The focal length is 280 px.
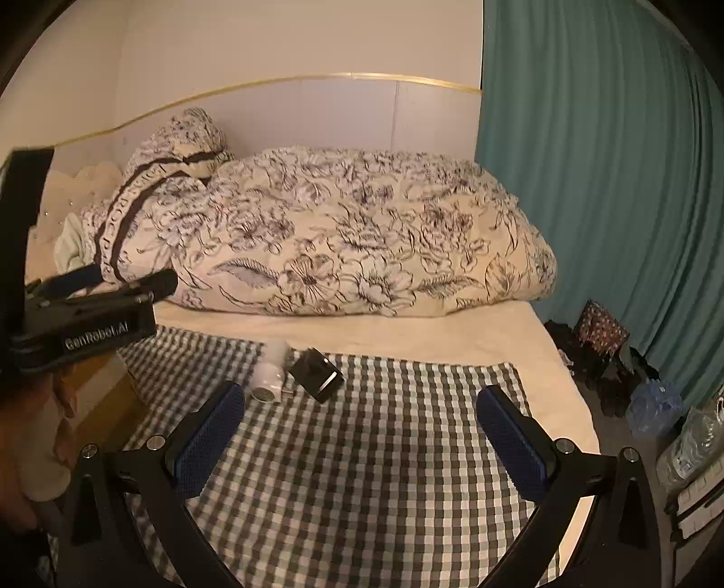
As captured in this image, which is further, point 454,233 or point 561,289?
point 561,289

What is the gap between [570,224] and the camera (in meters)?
1.03

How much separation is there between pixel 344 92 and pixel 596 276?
1569 mm

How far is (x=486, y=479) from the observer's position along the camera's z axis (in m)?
0.24

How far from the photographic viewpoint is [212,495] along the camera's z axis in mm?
219

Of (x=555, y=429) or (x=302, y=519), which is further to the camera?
(x=555, y=429)

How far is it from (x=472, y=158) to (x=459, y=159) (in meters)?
0.35

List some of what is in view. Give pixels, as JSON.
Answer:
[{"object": "teal curtain", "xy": [602, 172]}]

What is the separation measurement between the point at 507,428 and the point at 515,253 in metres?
0.53

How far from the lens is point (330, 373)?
336 mm

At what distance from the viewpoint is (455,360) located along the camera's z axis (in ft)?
1.33

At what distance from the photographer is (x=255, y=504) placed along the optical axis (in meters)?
0.22

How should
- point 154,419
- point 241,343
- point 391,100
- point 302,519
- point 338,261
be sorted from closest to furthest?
point 302,519, point 154,419, point 241,343, point 338,261, point 391,100

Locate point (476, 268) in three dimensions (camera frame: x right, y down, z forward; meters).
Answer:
(0.215, -0.066, 0.492)

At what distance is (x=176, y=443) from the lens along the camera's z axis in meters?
0.06

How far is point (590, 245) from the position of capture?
105.8 centimetres

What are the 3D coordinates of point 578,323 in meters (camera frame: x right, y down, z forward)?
(1.342, 0.123, 1.344)

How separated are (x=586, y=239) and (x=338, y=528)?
152.9 cm
